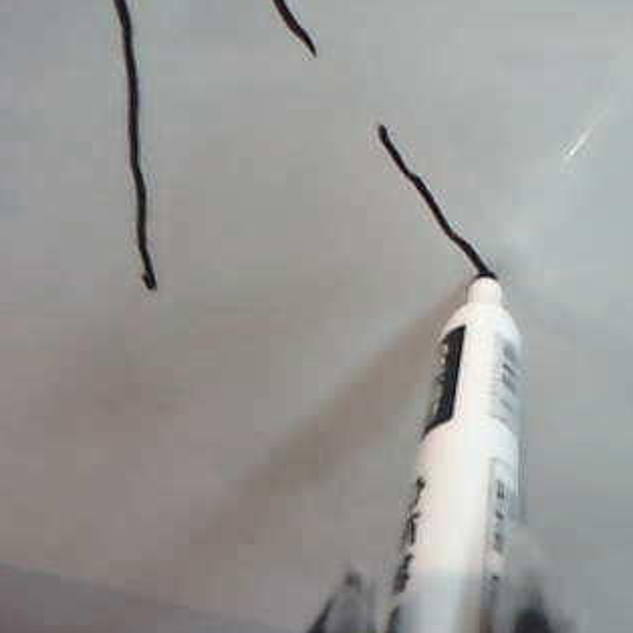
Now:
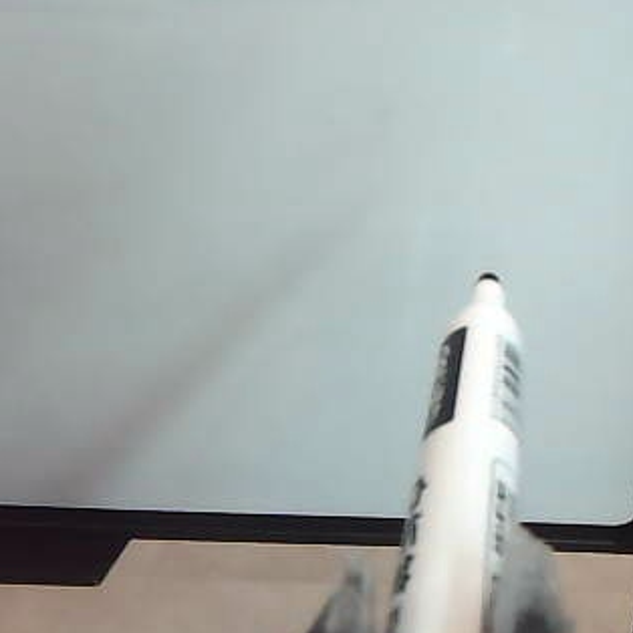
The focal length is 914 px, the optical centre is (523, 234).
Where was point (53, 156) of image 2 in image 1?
out of view
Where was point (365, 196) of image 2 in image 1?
out of view
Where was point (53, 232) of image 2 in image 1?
out of view
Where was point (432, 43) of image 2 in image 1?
out of view
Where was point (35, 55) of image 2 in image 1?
out of view
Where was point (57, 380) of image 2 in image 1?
out of view
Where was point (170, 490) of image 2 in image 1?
out of view
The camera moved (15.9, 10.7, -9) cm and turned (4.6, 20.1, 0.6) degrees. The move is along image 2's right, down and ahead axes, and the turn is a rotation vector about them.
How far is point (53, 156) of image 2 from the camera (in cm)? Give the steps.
In image 1: out of view, so can't triangulate
Depth by eye ≈ 29.8 cm
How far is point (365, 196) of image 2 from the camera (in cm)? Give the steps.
In image 1: out of view, so can't triangulate
Depth by eye ≈ 31.0 cm
